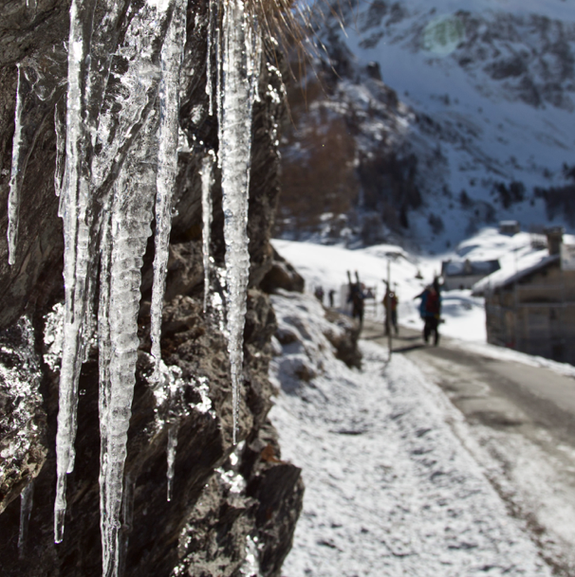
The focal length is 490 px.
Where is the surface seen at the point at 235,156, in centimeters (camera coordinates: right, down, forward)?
(-24, -61, 226)

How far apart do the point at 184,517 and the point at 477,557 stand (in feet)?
7.03

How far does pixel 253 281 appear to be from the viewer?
3705 mm

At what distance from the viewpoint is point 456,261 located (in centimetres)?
6081

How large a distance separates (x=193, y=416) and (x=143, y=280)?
71 cm

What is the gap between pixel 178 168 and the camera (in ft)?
7.98

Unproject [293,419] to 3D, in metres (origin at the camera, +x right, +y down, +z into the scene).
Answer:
(0.07, 1.48, 5.55)

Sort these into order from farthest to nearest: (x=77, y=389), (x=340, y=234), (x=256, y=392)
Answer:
(x=340, y=234) → (x=256, y=392) → (x=77, y=389)

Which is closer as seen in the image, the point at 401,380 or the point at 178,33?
the point at 178,33

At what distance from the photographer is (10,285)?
67.8 inches

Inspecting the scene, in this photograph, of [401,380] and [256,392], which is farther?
[401,380]

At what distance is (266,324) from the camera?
12.2 ft

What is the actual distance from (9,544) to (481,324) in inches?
1162

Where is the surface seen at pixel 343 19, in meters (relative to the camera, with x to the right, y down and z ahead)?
(0.30, -1.43, 2.62)

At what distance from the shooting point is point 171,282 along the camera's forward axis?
8.72 feet

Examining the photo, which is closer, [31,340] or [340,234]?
[31,340]

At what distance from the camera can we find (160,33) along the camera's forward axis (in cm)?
173

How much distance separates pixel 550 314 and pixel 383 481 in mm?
16928

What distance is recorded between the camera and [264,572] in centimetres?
289

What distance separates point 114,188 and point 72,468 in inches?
39.1

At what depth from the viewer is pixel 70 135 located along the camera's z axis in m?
1.45

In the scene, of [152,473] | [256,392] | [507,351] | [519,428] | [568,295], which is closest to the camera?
[152,473]

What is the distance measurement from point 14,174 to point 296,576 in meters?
2.94
